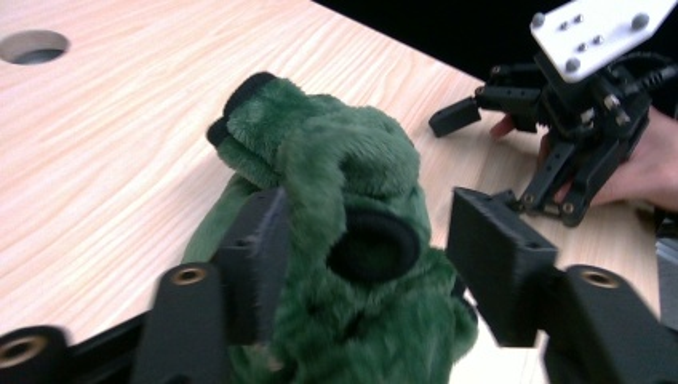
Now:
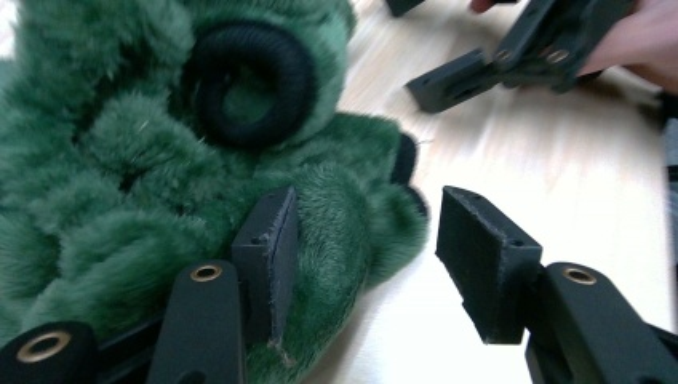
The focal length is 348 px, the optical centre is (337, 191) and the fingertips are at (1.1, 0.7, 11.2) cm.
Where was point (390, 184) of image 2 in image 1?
[451, 297]
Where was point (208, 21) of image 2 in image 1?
[350, 207]
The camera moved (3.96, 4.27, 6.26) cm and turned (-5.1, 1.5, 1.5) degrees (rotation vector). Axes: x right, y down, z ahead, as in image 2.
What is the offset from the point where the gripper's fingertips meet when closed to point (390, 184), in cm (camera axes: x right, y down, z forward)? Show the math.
In image 1: (451, 297)
Lens distortion: small
Corrected for the turn = (451, 297) rotated by (5.1, -1.5, -1.5) degrees = (441, 260)
Shift in y = 260 − 184 = 76 px
Pixels from centre = 260 − 191 = 69 px
Depth = (focal length × move down − pixels from centre × move ahead) ÷ shift = (348 × 4.27 − 69 × 6.26) ÷ 76 = (1485.96 − 431.94) ÷ 76 = 1054.02 ÷ 76 = 13.9 cm
Right of the camera = (x − centre x) × depth ÷ focal length = (390 − 337) × 13.9 ÷ 348 = 2.1 cm
Down from the camera = (y − centre y) × depth ÷ focal length = (184 − 191) × 13.9 ÷ 348 = -0.3 cm
Offset = (right, down, depth) − fingertips = (2.1, -0.3, 13.9) − (1.1, 0.7, 11.2) = (1.0, -1.0, 2.7) cm
Between the fingers? no
